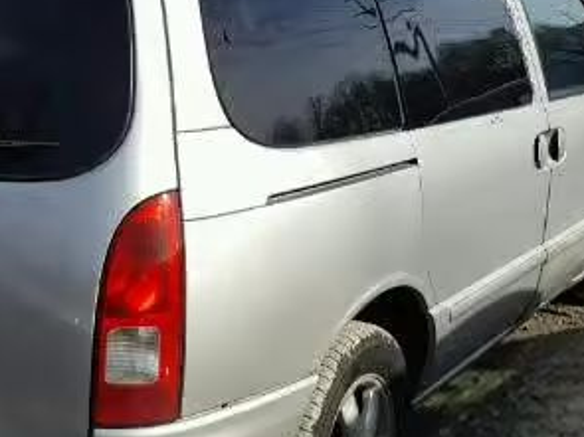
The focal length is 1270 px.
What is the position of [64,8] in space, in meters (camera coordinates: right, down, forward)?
(-0.48, -0.44, 2.70)

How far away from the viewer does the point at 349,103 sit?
3337mm

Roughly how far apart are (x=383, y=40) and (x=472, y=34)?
2.08 feet

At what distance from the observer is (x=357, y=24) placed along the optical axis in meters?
3.49

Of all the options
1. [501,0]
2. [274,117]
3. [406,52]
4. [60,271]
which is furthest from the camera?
[501,0]

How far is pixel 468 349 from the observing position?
422 cm

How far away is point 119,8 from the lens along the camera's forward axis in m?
2.69

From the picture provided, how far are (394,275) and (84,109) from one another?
1.12 meters

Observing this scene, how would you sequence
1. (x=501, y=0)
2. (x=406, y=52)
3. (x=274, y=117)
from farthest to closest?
(x=501, y=0), (x=406, y=52), (x=274, y=117)

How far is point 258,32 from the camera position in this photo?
3.06 metres

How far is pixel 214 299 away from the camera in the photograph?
2705 millimetres

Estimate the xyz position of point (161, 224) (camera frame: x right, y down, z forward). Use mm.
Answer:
(-268, 12, 2601)

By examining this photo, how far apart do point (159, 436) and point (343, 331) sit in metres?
0.78

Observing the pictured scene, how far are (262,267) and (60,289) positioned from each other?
501 mm

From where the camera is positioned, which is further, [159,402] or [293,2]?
[293,2]

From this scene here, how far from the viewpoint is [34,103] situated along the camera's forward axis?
266cm

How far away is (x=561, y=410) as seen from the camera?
481 cm

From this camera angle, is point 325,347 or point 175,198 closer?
point 175,198

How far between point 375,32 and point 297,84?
0.50 metres

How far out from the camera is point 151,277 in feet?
8.46

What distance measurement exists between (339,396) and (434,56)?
1169 millimetres

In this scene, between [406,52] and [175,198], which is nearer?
[175,198]

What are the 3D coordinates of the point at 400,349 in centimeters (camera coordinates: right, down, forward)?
(31, 37, 362)
